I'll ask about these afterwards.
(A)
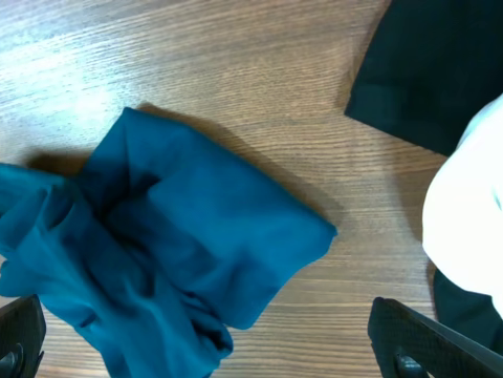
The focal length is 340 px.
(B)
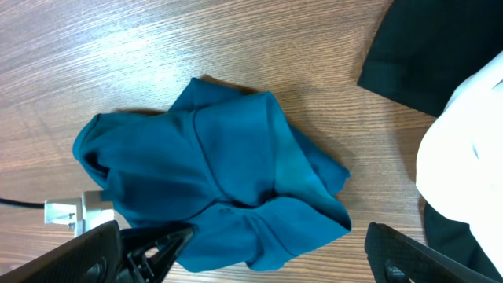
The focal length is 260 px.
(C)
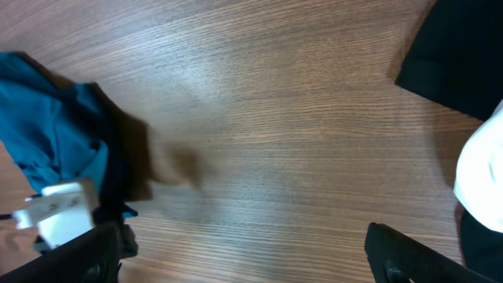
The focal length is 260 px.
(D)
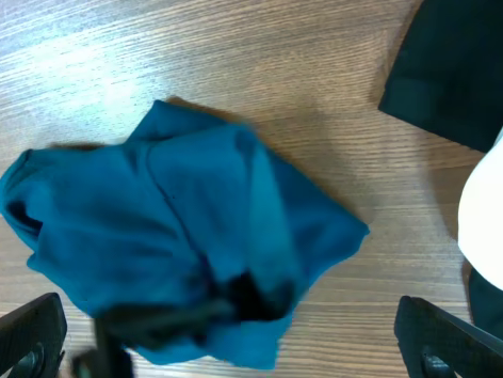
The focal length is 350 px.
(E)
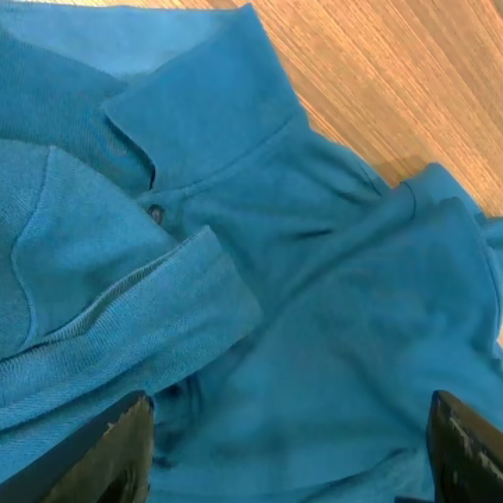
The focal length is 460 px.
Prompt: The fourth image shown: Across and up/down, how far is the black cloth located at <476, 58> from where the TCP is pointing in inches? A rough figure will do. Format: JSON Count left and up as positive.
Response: {"left_in": -6, "up_in": 2}

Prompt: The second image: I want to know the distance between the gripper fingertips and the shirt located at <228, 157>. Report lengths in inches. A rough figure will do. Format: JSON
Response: {"result_in": 7}

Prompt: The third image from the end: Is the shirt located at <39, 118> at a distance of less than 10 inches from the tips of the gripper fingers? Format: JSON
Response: {"result": false}

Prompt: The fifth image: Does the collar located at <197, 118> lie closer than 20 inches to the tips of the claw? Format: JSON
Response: {"result": true}

